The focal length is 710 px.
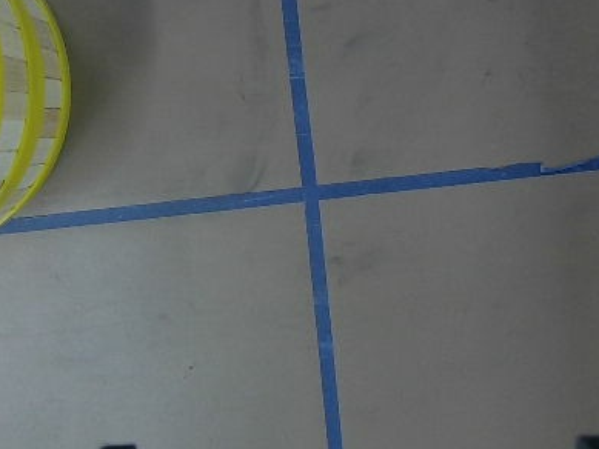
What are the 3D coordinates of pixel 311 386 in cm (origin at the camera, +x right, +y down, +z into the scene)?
(0.8, 10.9, 48.6)

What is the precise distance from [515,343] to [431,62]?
0.643 feet

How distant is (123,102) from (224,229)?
0.346ft

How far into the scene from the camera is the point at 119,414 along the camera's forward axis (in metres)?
0.489

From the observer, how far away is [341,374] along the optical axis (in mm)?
485

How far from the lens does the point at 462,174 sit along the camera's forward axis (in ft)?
1.526

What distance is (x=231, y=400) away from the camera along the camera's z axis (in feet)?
1.599

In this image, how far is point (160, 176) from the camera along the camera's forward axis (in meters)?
0.465

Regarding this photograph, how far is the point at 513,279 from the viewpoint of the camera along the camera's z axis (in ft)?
1.559

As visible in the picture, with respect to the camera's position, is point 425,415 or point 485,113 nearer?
point 485,113

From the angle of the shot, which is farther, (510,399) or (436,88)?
(510,399)

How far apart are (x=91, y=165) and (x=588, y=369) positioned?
1.177ft

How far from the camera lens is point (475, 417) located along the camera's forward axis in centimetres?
48.9

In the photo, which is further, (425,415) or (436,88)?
(425,415)

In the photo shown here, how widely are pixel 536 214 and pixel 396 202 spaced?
9.3cm

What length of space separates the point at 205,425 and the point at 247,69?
24.0 cm

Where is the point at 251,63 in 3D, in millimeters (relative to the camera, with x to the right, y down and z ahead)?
(-31, -104, 455)

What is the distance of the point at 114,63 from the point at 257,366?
22.1 centimetres

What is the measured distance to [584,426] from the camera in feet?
1.608

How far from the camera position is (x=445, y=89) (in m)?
0.457

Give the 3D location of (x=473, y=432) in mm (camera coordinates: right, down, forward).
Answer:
(118, 141, 491)
